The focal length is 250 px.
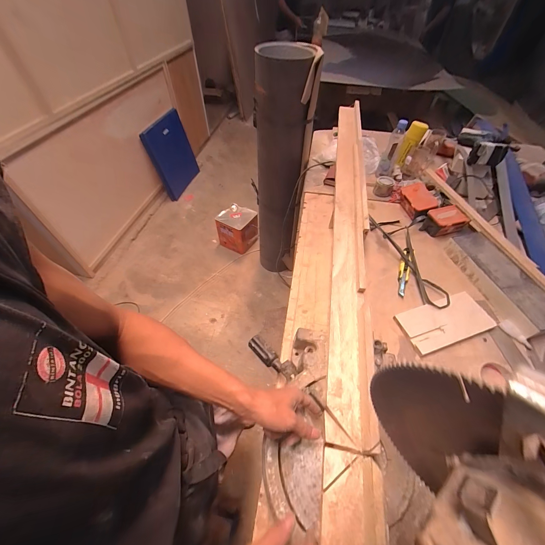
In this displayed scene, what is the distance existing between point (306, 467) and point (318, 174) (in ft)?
3.47

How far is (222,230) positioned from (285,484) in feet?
4.94

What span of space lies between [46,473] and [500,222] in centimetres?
131.1

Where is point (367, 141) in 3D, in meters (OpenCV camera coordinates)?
(0.432, -0.593, 1.152)

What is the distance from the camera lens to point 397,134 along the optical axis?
1003 mm

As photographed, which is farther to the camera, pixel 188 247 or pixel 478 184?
pixel 188 247

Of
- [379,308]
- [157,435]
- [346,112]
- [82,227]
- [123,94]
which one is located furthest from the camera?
[82,227]

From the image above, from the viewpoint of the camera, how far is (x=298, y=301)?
73.5cm

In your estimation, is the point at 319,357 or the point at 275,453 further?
the point at 319,357

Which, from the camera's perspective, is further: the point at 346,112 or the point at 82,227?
the point at 82,227

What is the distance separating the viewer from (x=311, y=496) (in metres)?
0.42

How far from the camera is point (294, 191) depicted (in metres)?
1.33

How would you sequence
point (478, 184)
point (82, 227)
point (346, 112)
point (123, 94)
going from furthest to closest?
point (82, 227)
point (123, 94)
point (346, 112)
point (478, 184)

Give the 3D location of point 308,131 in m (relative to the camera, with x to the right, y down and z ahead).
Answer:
(0.153, -0.605, 1.097)

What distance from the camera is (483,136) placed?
103.3 cm

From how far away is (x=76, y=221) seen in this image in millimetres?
1718

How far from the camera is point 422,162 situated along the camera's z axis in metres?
1.06

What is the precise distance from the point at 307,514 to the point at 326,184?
40.31 inches

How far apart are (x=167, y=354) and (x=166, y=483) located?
15.8cm

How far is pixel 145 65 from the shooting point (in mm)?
1553

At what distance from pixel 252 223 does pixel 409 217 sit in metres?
1.00

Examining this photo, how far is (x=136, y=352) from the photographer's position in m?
0.36

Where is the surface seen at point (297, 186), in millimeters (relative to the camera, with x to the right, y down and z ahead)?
(126, -435, 1288)
